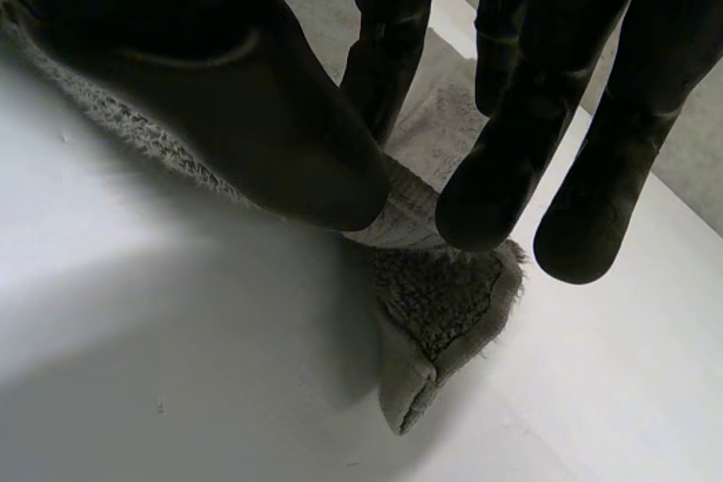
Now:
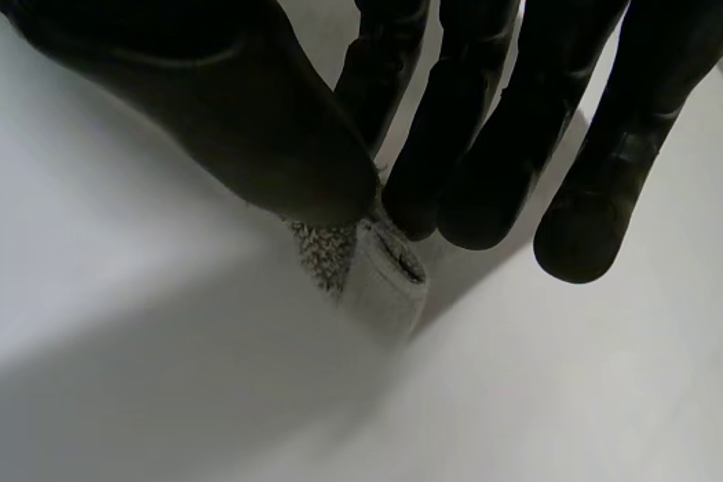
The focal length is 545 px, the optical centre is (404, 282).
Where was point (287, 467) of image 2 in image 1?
out of view
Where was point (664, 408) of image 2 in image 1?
out of view
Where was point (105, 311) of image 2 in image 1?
out of view
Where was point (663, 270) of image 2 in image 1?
out of view
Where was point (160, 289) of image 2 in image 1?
out of view
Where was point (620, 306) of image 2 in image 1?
out of view
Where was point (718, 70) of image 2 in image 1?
[700, 218]
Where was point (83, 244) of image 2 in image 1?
out of view
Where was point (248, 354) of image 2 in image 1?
out of view
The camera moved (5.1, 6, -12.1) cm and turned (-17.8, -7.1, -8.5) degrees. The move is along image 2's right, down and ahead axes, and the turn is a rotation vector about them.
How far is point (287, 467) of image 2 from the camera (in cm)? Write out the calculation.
In image 1: out of view, so can't triangulate
Depth by eye ≈ 21.1 cm
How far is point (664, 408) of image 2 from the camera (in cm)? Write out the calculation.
In image 1: out of view, so can't triangulate
Depth by eye ≈ 35.9 cm
